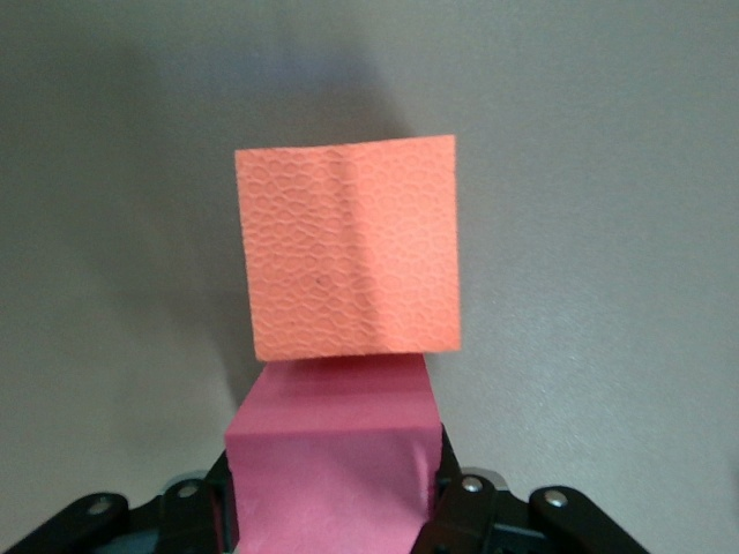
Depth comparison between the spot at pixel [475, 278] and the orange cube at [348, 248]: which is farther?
spot at pixel [475, 278]
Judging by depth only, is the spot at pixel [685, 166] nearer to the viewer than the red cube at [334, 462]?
no
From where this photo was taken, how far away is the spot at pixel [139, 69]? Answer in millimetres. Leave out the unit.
178
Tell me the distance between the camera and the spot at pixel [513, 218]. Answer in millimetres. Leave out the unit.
179
